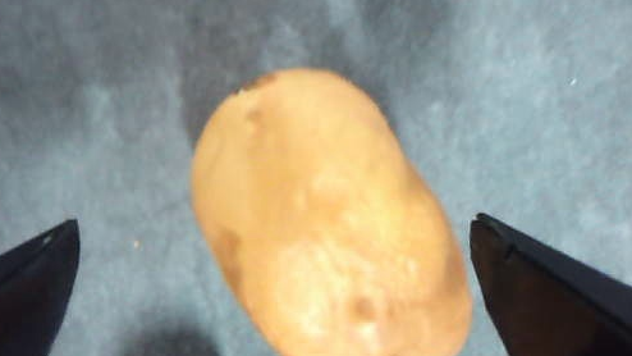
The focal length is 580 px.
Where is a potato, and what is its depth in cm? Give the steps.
Location: (328, 233)
Edges: (234, 294), (419, 177)
Size in the image = sqrt((419 - 234)^2 + (294 - 177)^2) = 219 px
True size ≈ 5.4 cm
Distance from the camera = focal length * true size / size in the image = 580 * 5.4 / 219 = 14.3 cm
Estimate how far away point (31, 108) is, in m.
0.168
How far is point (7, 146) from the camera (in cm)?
16.7
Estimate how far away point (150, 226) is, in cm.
17.7
